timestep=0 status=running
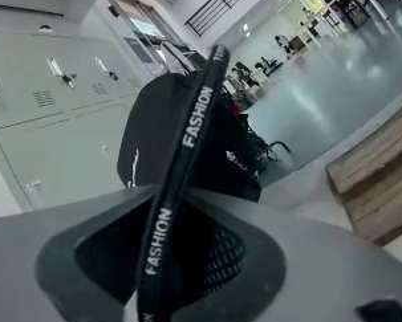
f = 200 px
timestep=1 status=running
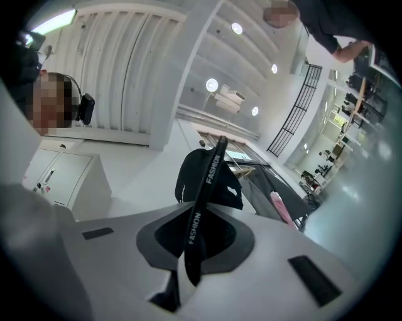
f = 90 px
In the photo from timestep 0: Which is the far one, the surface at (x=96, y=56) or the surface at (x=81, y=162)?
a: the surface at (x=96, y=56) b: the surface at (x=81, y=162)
a
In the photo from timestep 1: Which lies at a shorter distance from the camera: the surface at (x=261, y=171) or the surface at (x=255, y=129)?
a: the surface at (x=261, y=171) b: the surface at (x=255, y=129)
a
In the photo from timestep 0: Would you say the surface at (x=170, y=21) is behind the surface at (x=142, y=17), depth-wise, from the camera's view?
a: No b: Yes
b
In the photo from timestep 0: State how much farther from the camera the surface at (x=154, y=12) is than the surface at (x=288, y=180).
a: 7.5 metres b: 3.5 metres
b
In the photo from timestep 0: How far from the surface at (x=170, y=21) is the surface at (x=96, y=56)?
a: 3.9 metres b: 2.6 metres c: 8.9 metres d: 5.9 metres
d
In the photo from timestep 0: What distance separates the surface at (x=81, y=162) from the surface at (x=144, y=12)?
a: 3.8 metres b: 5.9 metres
b
